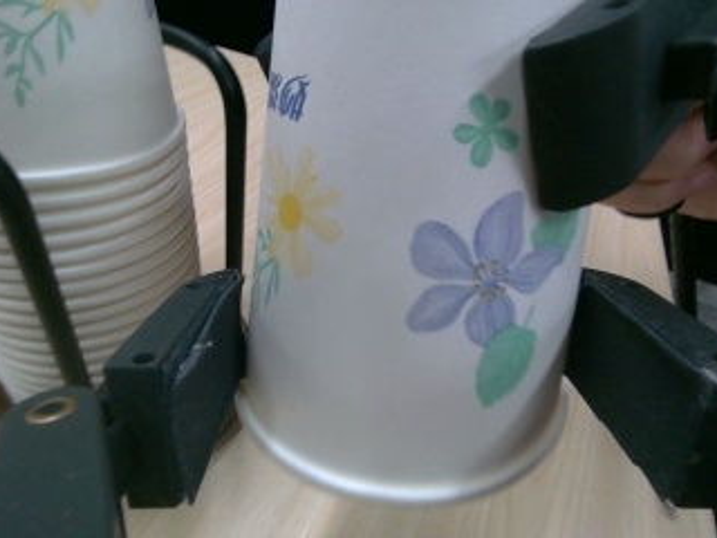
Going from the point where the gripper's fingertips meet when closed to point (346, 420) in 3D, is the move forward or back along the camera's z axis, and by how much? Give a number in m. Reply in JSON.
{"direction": "back", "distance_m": 0.031}

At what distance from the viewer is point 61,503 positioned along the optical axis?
4.8 cm

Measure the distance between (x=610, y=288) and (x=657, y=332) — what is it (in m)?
0.013

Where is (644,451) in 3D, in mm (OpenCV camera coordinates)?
(43, 28, 73)

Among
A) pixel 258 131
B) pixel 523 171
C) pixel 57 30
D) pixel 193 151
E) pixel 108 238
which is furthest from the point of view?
pixel 258 131

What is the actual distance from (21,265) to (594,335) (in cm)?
11.7

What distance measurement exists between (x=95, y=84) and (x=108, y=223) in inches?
1.34

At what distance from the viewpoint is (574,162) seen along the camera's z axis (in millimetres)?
65

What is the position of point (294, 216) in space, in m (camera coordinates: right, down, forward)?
(-0.010, -0.008, 0.078)

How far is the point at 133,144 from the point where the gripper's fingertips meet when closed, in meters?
0.076

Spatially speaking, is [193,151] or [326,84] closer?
[326,84]

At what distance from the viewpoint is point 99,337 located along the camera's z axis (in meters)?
0.143

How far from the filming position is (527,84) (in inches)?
2.47

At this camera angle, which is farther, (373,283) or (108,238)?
(108,238)

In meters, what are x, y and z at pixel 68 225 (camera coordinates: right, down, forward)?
(-0.071, -0.011, 0.117)

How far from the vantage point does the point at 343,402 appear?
82 millimetres

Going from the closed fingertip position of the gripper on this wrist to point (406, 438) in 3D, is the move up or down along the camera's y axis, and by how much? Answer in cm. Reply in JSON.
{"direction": "down", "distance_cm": 2.1}

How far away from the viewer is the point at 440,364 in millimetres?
78

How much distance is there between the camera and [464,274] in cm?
7.4

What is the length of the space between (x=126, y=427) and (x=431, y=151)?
5.6 cm

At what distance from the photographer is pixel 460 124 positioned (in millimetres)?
61

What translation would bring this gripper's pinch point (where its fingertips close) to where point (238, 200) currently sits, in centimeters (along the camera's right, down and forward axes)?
(-4.9, -3.0, 4.8)

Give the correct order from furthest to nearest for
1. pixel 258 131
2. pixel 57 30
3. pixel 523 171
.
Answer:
1. pixel 258 131
2. pixel 57 30
3. pixel 523 171

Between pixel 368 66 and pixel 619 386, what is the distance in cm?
6.3

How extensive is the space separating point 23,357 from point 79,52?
93 millimetres

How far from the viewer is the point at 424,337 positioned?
0.076m
